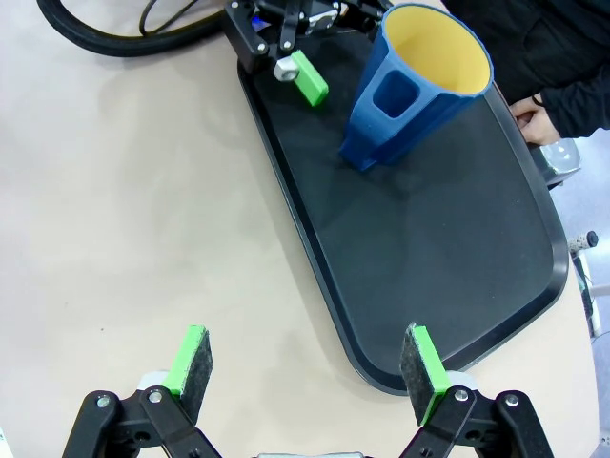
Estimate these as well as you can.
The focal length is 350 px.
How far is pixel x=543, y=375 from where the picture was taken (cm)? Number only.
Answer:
27.0
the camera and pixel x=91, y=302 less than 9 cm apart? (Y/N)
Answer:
N
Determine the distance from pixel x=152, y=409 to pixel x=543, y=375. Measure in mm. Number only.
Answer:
354
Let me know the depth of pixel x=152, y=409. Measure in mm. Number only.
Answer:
81
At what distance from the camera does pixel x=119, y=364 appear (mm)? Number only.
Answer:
216
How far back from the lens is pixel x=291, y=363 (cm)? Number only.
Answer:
23.8
